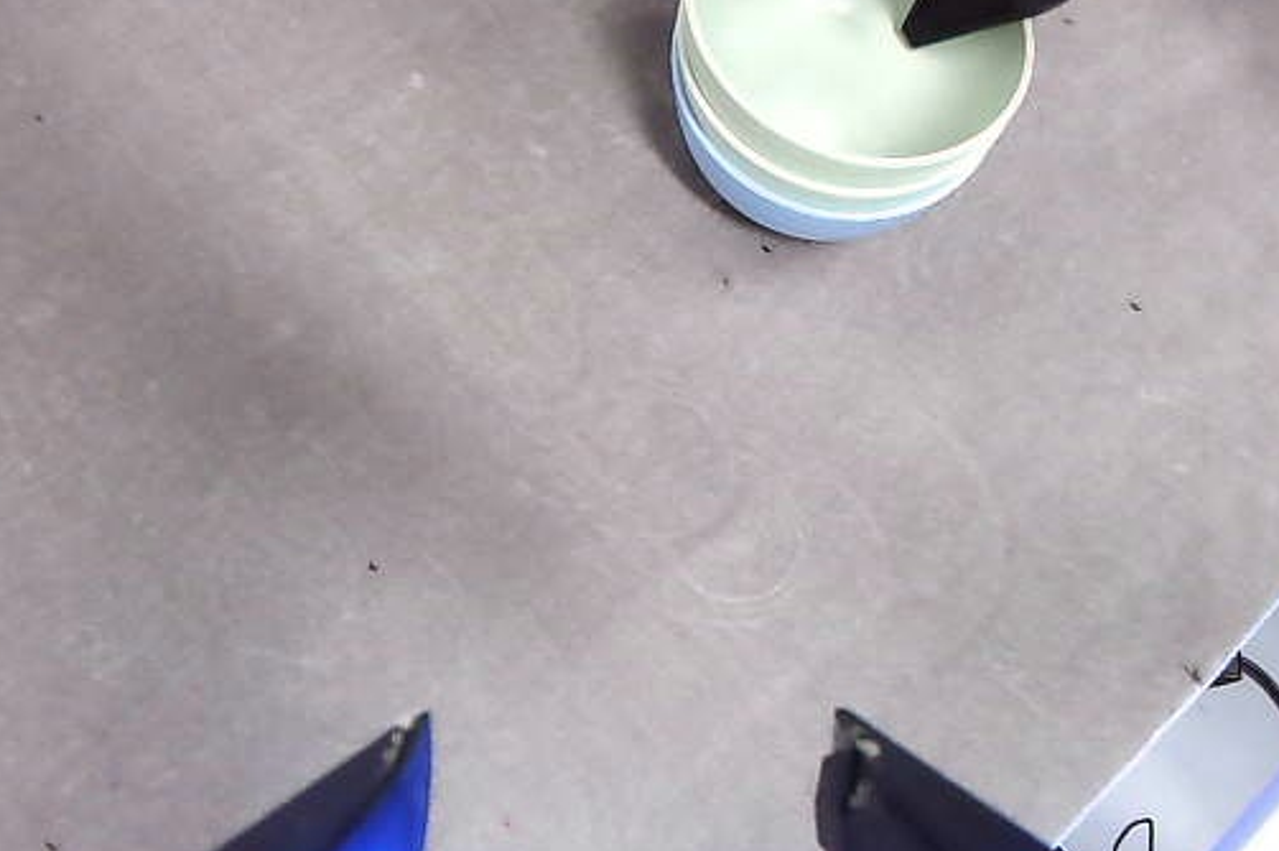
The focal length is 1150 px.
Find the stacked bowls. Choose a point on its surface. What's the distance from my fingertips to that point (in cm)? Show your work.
Where the fingertips would meet: at (639, 797), depth ≈ 12.3 cm
Stacked bowls: at (854, 72), depth ≈ 49.6 cm
Ahead = object depth - fingertip depth = 49.6 - 12.3 = 37.3 cm
Right of the fingertips ≈ 9.5 cm
Down from the fingertips ≈ -22.1 cm
Distance = sqrt(ahead^2 + right^2 + down^2) = sqrt(37.3^2 + 9.5^2 + (-22.1)^2) = 44.4 cm
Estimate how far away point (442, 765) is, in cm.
43.1
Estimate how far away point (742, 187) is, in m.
0.461
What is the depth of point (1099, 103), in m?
0.547
